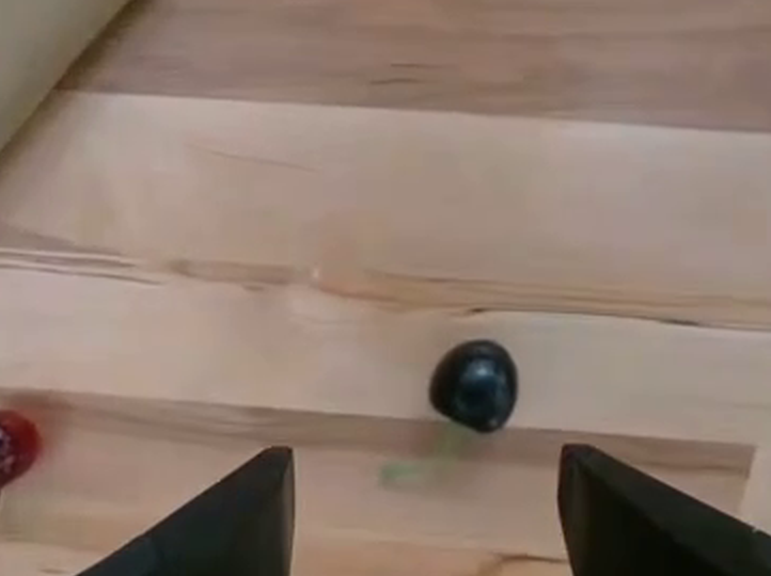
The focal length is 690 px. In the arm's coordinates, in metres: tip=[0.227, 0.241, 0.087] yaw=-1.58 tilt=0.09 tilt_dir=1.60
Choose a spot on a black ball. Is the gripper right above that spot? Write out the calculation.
Black ball: at (473, 389)
Where the gripper would land: (440, 299)
Gap right in the picture: about 0.010 m
Gap up in the picture: about -0.019 m
Picture right, in the arm's axes = (cos(yaw), sin(yaw)) = (cos(-1.58), sin(-1.58)) = (-0.009, -1.000)
Picture up, in the arm's axes = (-sin(yaw), cos(yaw)) = (1.000, -0.009)
Move = gap right * picture right + gap up * picture up = 0.010 * (-0.009, -1.000) + (-0.019) * (1.000, -0.009) = (-0.019, -0.010) m
Goal = tip + move = (0.227, 0.241) + (-0.019, -0.010) = (0.208, 0.231) m
Length of the move = sqrt((-0.019)^2 + (-0.010)^2) = 0.021 m
Lined up (within 0.02 m)? 0.021 >= 0.02, so no
